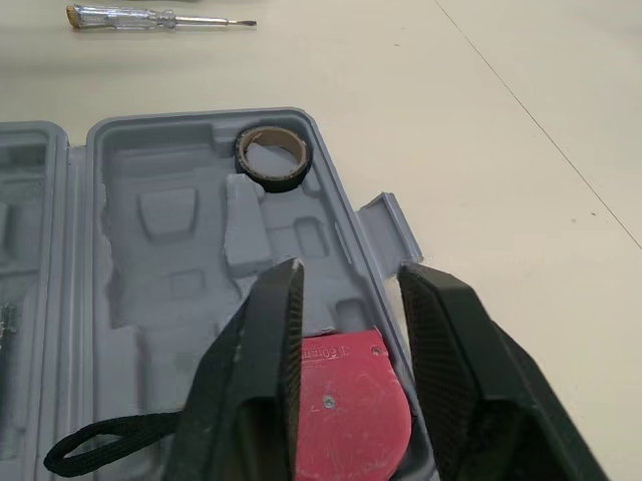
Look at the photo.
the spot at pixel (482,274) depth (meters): 0.21
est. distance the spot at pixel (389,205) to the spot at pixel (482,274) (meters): 0.07
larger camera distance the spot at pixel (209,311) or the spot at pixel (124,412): spot at pixel (209,311)
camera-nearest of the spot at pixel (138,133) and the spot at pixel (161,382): spot at pixel (161,382)
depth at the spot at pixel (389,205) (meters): 0.19
